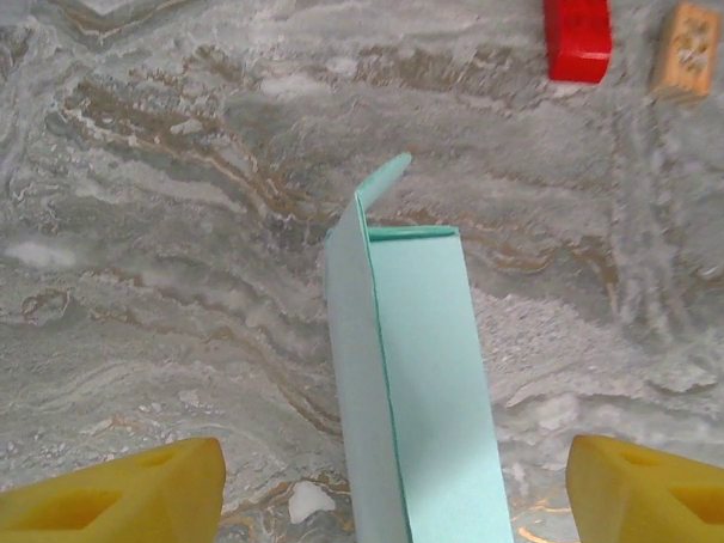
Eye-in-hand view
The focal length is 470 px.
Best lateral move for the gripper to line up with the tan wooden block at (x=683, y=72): right.
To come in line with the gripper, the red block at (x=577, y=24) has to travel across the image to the left.
